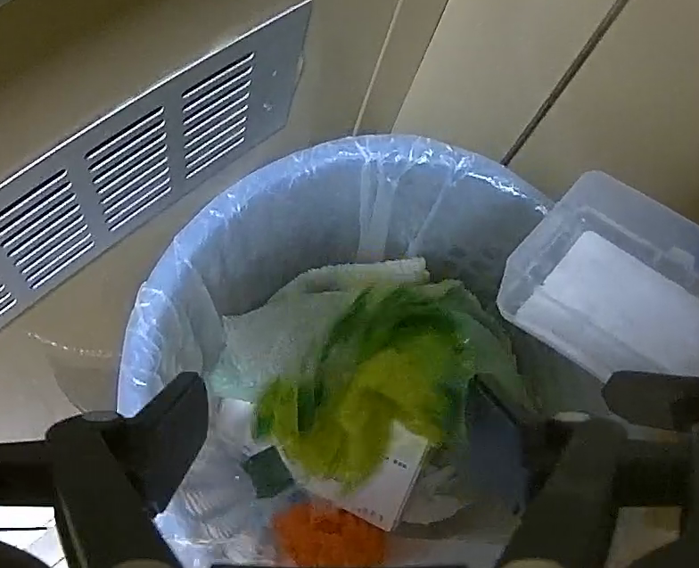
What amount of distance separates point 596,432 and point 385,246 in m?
0.275

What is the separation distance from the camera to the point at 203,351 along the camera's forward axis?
0.317 metres

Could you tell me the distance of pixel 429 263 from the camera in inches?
15.00

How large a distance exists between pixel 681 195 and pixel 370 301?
0.164m

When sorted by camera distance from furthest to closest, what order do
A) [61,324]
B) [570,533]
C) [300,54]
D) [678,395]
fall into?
[61,324] → [300,54] → [678,395] → [570,533]

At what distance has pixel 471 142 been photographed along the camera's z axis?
0.361m

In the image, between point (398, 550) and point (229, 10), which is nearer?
point (229, 10)

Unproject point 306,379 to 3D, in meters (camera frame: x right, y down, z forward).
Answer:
(-0.022, 0.048, 0.333)

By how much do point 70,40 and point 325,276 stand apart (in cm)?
22.9

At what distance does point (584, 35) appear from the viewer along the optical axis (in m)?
0.256

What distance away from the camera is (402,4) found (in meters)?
0.267

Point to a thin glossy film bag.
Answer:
[179,284]

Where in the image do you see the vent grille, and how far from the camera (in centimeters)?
[45,231], 20.4 centimeters

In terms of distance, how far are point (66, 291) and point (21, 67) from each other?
129 millimetres

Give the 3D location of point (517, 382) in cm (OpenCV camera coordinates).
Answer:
(9.5, 5.7, 36.8)

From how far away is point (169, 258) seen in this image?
0.912 feet

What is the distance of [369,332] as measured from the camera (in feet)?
1.126

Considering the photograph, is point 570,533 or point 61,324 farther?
point 61,324

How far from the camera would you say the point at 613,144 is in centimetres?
28.6
